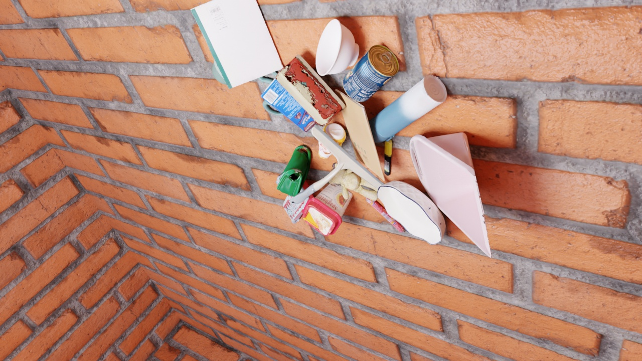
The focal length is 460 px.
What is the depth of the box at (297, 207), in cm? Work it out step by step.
Endpoints: (307, 182), (291, 221)
Real span ~ 13.5 cm
Span in the image = sqrt((307 - 291)**2 + (221 - 182)**2) = 42 px
Distance = focal length * real span / span in the image = 460 * 13.5 / 42 = 147.9 cm
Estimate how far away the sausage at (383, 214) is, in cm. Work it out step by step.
Endpoints: (367, 198), (404, 231)
Real span ~ 14.2 cm
Span in the image = sqrt((404 - 367)**2 + (231 - 198)**2) = 50 px
Distance = focal length * real span / span in the image = 460 * 14.2 / 50 = 130.6 cm
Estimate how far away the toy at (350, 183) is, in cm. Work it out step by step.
Endpoints: (336, 174), (375, 201)
Real span ~ 13.0 cm
Span in the image = sqrt((375 - 336)**2 + (201 - 174)**2) = 47 px
Distance = focal length * real span / span in the image = 460 * 13.0 / 47 = 127.2 cm
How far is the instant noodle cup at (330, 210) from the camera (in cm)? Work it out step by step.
Endpoints: (340, 185), (314, 229)
Real span ~ 15.0 cm
Span in the image = sqrt((340 - 314)**2 + (229 - 185)**2) = 51 px
Distance = focal length * real span / span in the image = 460 * 15.0 / 51 = 135.3 cm
